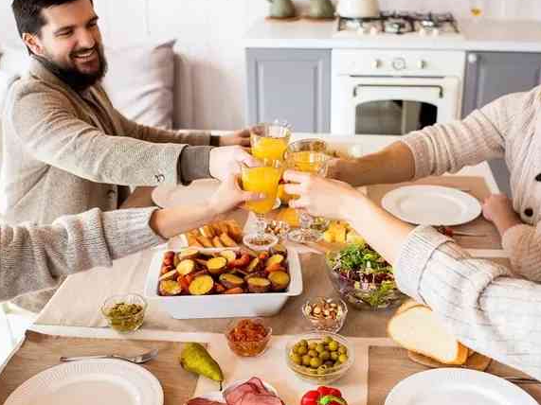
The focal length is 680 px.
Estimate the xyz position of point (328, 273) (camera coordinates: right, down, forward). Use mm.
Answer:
(135, 167, 1583)

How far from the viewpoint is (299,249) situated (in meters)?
1.70

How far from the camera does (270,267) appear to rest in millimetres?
1460

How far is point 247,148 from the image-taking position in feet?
6.61

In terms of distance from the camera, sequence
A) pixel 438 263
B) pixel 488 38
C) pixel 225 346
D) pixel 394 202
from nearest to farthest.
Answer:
pixel 438 263 < pixel 225 346 < pixel 394 202 < pixel 488 38

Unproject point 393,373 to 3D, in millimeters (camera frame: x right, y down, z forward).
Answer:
(229, 319, 1257)

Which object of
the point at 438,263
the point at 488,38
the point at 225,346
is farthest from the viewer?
the point at 488,38

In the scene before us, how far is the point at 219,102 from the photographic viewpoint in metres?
4.09

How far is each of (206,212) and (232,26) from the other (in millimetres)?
2602

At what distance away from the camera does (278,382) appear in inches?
48.8

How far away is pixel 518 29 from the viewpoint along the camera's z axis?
349cm

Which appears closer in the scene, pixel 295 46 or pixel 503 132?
pixel 503 132

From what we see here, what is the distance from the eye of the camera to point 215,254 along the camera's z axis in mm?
1500

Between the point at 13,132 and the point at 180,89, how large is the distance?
217cm

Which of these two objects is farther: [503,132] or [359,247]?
[503,132]

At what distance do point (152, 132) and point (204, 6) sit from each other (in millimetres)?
1861

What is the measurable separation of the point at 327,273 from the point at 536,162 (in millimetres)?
679

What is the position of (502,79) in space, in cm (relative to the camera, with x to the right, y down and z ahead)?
(114, -60, 330)

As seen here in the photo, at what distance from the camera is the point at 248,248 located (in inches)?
63.8

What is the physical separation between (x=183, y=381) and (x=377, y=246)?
433 millimetres

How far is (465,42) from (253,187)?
2117 mm

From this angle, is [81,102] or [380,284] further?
[81,102]

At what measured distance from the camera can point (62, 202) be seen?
1967 mm
